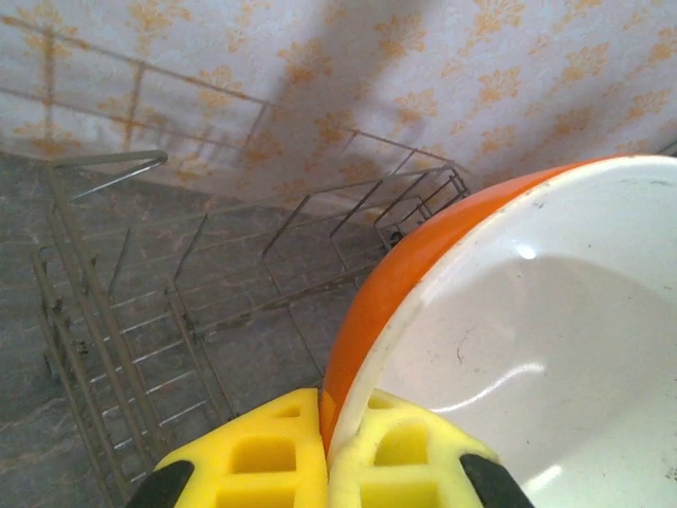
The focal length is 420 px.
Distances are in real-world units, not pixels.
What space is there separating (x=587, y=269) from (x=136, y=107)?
437mm

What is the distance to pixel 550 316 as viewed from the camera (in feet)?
0.421

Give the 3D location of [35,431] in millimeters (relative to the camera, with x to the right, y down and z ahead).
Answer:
(-247, 146, 342)

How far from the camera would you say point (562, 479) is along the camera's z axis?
0.130 m

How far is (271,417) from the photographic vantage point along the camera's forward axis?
2.99 inches

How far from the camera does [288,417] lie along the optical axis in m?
0.076

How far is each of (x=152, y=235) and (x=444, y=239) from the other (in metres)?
0.470

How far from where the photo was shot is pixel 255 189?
0.563m

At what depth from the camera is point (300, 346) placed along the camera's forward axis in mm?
506

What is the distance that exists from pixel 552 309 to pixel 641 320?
0.97 inches

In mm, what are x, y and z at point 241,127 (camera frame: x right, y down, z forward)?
(-103, -143, 467)

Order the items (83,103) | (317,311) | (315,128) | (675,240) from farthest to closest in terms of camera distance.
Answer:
(317,311)
(315,128)
(83,103)
(675,240)

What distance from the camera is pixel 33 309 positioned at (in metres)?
0.384

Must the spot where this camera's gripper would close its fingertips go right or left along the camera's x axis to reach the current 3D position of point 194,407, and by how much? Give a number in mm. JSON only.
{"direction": "left", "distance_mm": 139}

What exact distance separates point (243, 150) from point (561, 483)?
455 millimetres

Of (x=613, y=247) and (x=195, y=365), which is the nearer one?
(x=613, y=247)

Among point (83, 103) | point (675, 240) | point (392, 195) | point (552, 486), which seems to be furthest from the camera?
point (392, 195)

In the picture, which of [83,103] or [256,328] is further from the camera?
[256,328]

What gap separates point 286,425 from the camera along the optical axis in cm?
7.3

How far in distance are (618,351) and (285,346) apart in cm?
40.4

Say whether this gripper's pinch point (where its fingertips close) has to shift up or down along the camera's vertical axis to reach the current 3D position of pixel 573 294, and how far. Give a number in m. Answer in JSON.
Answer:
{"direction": "up", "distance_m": 0.023}

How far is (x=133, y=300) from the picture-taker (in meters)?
0.434

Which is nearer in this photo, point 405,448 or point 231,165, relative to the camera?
point 405,448

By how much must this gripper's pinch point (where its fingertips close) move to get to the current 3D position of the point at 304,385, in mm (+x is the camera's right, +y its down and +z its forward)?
(-35, 117, 390)

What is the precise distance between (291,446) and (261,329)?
1.418ft

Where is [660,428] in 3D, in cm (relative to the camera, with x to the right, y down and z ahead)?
(9.7, 5.2, 12.3)

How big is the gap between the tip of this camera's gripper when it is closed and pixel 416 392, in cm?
3.6
